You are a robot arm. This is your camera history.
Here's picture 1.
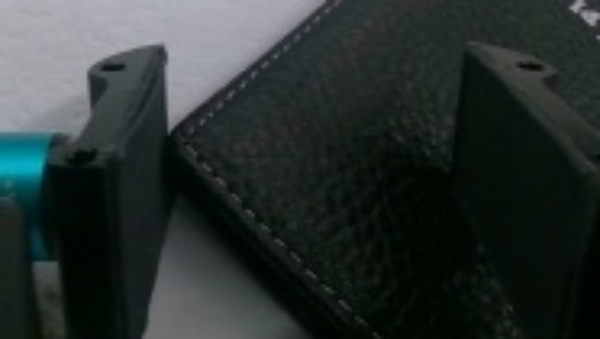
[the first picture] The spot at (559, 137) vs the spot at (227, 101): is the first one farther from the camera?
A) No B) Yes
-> A)
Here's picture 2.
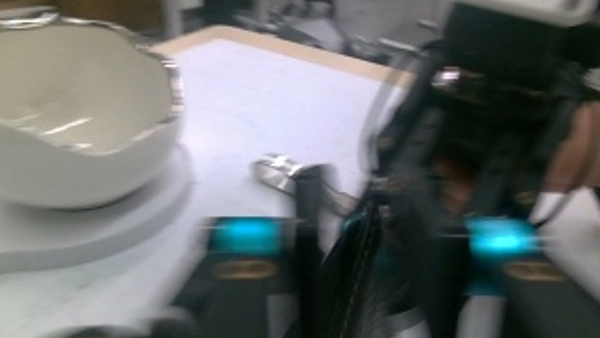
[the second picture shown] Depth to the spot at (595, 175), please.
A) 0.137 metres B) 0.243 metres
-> B)
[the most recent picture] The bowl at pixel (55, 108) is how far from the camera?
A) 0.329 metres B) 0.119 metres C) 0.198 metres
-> A)
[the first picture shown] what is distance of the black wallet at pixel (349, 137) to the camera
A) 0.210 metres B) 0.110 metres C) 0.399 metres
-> B)
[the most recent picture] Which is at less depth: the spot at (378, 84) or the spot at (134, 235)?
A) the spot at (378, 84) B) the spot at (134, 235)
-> B)
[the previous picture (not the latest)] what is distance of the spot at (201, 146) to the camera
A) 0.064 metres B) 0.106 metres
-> B)
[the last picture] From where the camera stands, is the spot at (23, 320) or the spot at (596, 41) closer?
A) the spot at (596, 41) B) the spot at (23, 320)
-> A)
